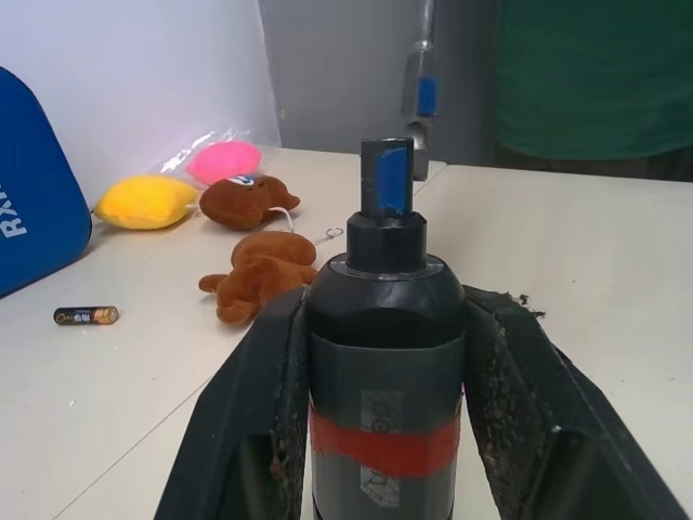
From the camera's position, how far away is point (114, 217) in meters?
0.511

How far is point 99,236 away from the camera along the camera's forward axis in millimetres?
522

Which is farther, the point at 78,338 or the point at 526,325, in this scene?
the point at 78,338

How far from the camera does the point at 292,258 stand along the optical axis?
1.134 feet

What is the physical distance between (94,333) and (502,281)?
0.334 m

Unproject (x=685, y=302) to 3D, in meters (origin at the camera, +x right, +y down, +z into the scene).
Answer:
(0.243, 0.030, 0.301)

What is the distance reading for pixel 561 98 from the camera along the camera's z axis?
0.576 m

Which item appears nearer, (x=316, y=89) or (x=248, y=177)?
(x=248, y=177)

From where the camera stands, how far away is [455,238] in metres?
0.421

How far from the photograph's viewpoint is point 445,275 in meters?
0.084

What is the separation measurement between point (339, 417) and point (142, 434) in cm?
21.3

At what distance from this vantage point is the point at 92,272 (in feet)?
1.448

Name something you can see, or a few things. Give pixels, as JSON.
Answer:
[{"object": "red band", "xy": [383, 443]}]

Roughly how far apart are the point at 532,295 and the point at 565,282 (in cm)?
3.4

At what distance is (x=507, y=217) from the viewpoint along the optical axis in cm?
45.2

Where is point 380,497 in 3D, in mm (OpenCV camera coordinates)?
(7, 50, 89)
